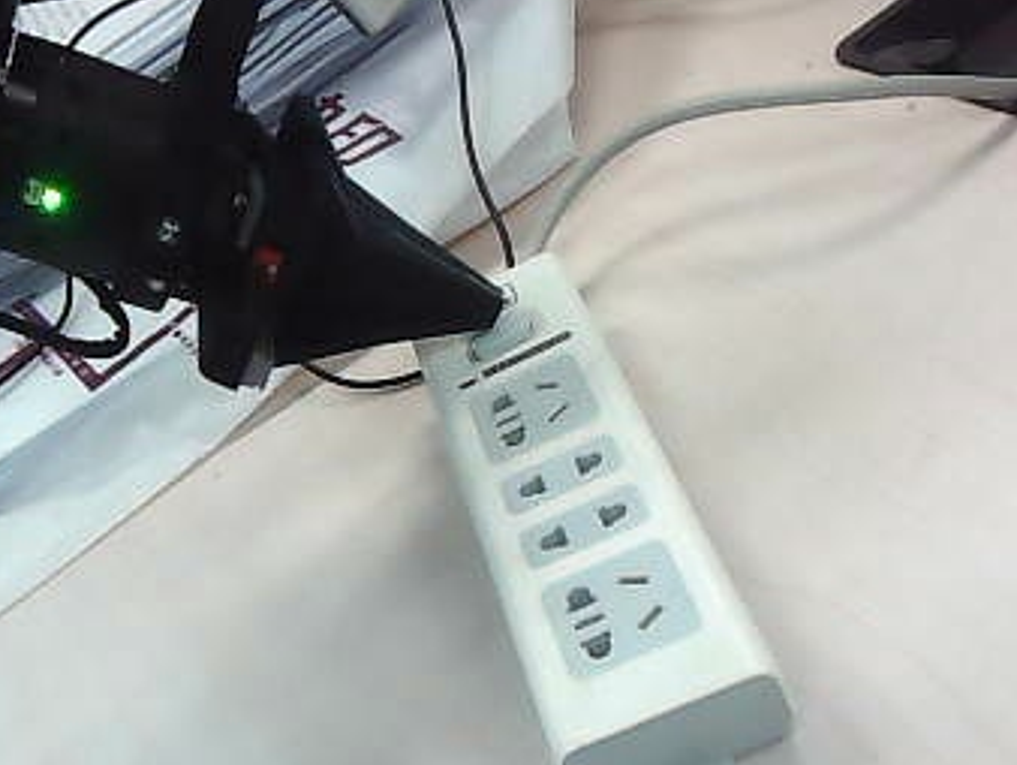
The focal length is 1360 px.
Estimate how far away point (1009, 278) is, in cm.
41.3
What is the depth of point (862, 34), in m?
0.525
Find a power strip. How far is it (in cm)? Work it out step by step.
Location: (642, 652)
Endpoints: (501, 597), (684, 500)
Size in the image = √((684 - 501)² + (597 - 500)²) = 207 px
Real size ≈ 5.4 cm
Distance = focal length · real size / size in the image = 1360 · 5.4 / 207 = 35.5 cm
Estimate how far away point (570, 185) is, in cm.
52.9
